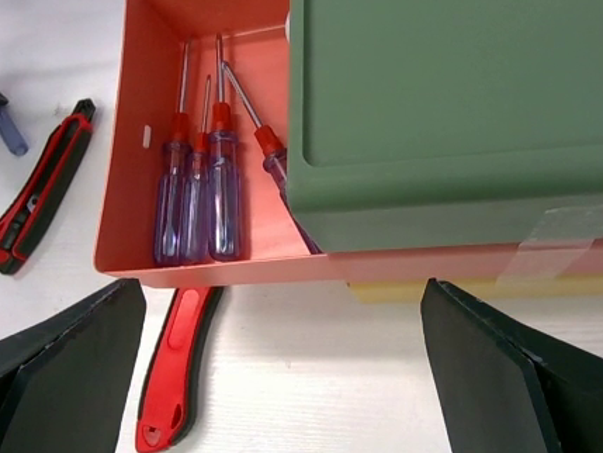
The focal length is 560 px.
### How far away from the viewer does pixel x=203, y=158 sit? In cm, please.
Approx. 34.5 centimeters

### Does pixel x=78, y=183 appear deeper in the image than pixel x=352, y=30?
Yes

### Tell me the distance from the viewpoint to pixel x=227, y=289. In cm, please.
Approx. 40.6 centimeters

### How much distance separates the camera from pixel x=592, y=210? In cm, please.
Approx. 18.2 centimeters

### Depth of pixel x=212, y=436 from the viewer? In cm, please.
Approx. 37.9 centimeters

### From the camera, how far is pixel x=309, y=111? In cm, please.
Approx. 19.2 centimeters

